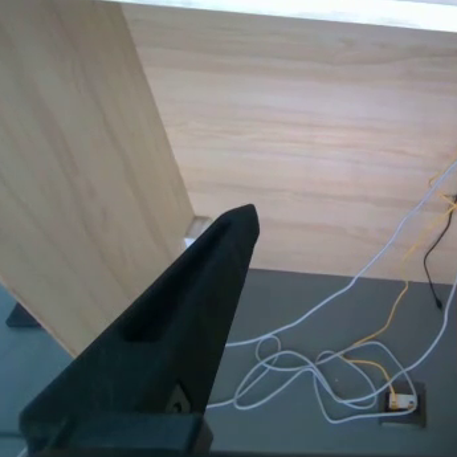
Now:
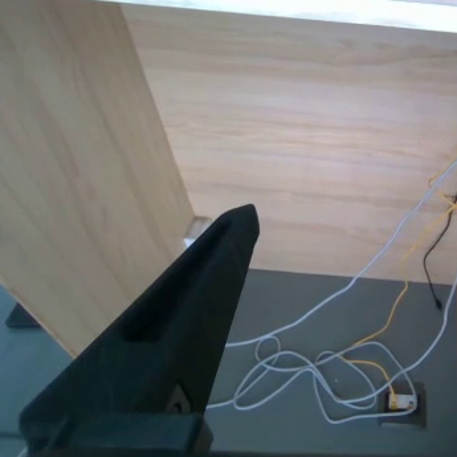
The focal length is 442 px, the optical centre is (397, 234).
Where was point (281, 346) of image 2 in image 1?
[281, 346]
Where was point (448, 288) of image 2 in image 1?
[448, 288]
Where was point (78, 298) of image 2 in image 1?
[78, 298]
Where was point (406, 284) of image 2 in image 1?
[406, 284]
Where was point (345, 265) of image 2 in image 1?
[345, 265]
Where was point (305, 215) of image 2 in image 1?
[305, 214]
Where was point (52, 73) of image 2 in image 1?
[52, 72]
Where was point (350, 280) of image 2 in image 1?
[350, 279]
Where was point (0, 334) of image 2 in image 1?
[1, 333]
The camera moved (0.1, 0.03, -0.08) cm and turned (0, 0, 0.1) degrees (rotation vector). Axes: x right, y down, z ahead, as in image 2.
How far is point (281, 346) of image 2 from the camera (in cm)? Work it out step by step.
In image 1: (281, 346)
Lens distortion: small
Without the rotation = (281, 346) rotated by (0, 0, -0.1) degrees = (281, 346)
Disparity in x = 281 − 281 = 0 px, too small to triangulate
Depth by eye ≈ 112.2 cm
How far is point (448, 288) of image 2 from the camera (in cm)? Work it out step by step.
In image 1: (448, 288)
Lens distortion: small
Without the rotation = (448, 288) rotated by (0, 0, -0.1) degrees = (448, 288)
Disparity in x = 448 − 448 = 0 px, too small to triangulate
Depth by eye ≈ 124.9 cm
